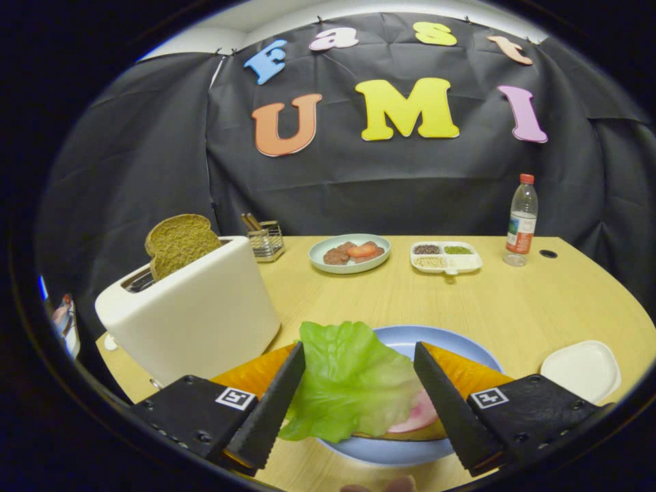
[request] From where this photo was taken, how far away is the bread at x=184, y=244, in cm? Format: JSON
[reply] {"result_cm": 21.0}
[request] From where this photo was taken, how far away is the leafy greens at x=347, y=380, in cm? Format: JSON
[reply] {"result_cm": 11.7}
[request] From where this photo was taken, how far away is the divided dish at x=447, y=256, in cm? Format: JSON
[reply] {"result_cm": 45.7}
[request] From where this photo was taken, how far away is the spot at x=325, y=223, in cm? Format: JSON
[reply] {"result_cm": 87.3}
[request] From where this photo was taken, how far away is the white toaster at x=197, y=315, in cm? Format: JSON
[reply] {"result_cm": 17.6}
